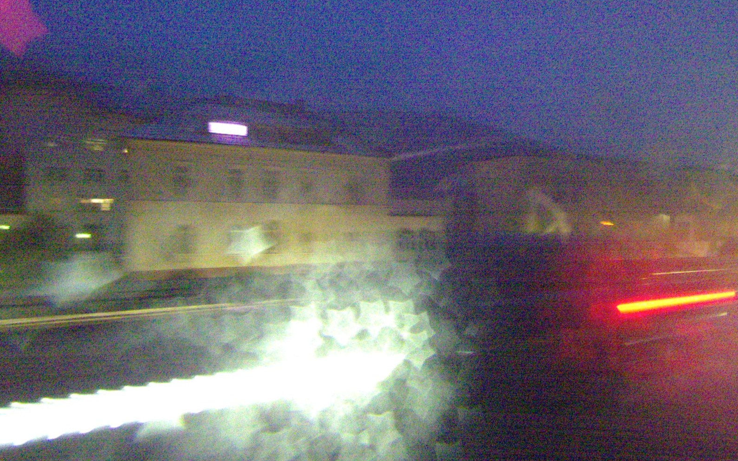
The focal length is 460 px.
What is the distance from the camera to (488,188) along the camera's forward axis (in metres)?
53.6

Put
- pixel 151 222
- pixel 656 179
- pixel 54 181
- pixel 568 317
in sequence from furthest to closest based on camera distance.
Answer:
1. pixel 54 181
2. pixel 656 179
3. pixel 151 222
4. pixel 568 317

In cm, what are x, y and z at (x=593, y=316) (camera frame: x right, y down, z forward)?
(158, 58, 317)

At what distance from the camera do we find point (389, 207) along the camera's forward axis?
40.9 metres

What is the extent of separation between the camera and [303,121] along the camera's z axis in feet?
134

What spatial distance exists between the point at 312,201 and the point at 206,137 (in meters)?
9.20

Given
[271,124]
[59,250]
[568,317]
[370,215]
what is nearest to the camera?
[568,317]

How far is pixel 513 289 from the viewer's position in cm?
441

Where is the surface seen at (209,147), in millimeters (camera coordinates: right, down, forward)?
(-11631, -5856, 34281)

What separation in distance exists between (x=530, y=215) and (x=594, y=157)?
13.5 meters

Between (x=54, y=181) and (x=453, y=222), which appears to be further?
(x=54, y=181)

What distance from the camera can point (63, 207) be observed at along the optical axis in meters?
67.1

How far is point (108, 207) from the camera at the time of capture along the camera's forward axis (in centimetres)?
6949

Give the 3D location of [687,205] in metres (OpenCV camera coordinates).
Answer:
(44.42, -3.31, 61.97)

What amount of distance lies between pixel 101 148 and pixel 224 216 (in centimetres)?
4503

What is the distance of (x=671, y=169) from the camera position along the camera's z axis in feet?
197

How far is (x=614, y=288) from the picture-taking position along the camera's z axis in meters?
3.60

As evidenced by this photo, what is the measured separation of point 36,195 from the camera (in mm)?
65747

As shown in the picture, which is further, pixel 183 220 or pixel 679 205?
pixel 679 205

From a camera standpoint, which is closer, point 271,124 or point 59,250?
point 59,250

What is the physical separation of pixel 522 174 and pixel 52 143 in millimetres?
63423

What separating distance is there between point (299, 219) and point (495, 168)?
2573 centimetres

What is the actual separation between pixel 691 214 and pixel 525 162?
104 ft
